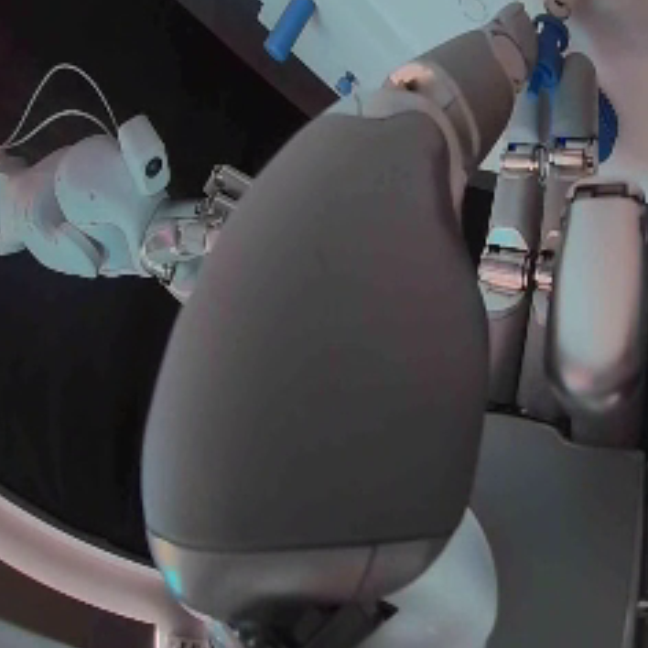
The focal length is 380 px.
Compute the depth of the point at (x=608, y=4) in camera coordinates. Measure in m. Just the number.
0.073

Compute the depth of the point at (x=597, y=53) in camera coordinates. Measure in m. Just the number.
0.095

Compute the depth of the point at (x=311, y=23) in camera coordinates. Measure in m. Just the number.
0.226

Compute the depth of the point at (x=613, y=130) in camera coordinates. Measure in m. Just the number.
0.115

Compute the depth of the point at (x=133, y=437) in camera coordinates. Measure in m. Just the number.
1.042

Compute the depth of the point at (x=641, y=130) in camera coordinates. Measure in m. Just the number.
0.110

